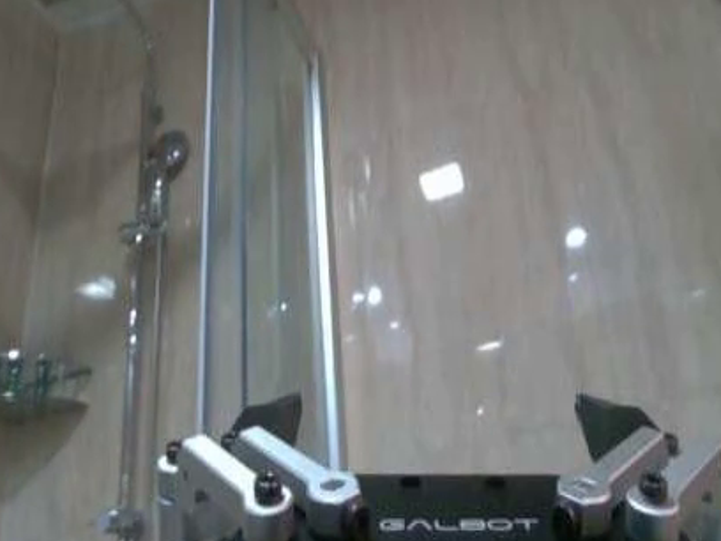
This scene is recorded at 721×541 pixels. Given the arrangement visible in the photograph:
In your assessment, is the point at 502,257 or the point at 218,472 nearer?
the point at 218,472

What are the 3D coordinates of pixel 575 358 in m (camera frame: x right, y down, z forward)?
(0.450, 0.137, 1.174)

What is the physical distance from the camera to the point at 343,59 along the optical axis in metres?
1.541

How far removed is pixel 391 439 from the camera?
4.105 feet

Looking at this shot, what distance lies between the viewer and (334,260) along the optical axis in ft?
4.573

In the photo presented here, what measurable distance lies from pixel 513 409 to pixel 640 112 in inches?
23.40

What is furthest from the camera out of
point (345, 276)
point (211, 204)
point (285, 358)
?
point (345, 276)

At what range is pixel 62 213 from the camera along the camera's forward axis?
5.534 feet

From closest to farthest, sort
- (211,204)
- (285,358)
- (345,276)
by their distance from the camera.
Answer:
(211,204) → (285,358) → (345,276)

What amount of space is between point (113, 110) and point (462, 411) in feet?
4.008

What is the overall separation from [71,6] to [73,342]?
0.807 m

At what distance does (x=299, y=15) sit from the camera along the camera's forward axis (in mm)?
1413

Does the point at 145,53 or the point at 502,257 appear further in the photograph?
the point at 145,53

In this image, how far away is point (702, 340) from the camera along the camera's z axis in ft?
3.627

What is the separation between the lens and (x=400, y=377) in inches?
50.32

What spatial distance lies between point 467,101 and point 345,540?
4.408 ft

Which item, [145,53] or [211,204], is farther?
[145,53]

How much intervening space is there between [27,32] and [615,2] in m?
1.679

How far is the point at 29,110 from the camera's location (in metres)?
1.729

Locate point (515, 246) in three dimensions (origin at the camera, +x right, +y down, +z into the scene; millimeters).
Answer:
(351, -42, 1271)

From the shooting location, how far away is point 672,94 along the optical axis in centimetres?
124.5

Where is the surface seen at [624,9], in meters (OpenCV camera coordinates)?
(0.652, -0.482, 1.333)

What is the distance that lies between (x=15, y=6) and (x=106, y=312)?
2.518 ft
